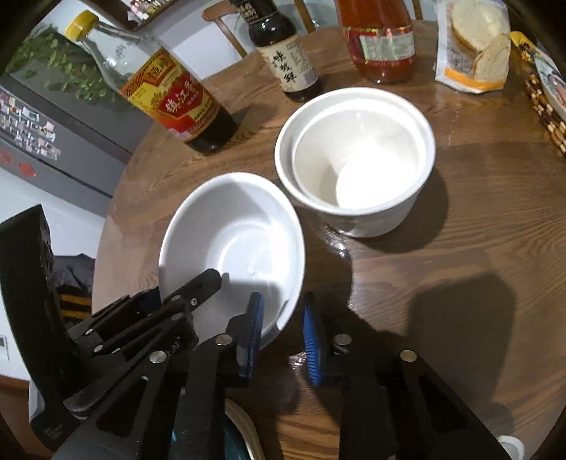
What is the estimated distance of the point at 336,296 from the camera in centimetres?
14.0

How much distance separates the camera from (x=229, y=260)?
0.562 ft

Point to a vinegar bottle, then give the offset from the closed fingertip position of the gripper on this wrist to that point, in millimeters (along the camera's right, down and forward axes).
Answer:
(169,91), offset (-105, -176, 19)

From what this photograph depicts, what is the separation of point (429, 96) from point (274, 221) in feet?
0.664

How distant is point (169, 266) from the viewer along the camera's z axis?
15.0cm

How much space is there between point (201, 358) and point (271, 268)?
94 mm

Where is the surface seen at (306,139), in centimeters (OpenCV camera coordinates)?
(1.6, -6.2, 12.2)

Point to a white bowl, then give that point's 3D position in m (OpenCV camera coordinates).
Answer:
[234, 240], at (-0.038, -0.001, 0.172)

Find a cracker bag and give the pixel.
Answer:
(470, 46)

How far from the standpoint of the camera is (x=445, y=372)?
92mm

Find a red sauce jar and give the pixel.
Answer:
(382, 39)

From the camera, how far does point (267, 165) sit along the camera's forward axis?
7.72 inches

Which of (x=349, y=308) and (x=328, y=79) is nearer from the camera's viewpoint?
(x=349, y=308)

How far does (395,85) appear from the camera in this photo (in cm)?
16.2

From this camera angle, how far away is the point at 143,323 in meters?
0.097

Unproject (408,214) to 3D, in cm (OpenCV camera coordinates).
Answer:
(8.8, -1.9, 13.2)

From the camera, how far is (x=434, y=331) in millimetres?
105

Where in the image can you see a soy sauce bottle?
(283,53)

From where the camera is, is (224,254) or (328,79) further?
(328,79)

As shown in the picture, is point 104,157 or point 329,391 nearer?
point 329,391

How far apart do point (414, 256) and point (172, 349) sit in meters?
0.151

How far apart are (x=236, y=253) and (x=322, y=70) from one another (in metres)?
0.247
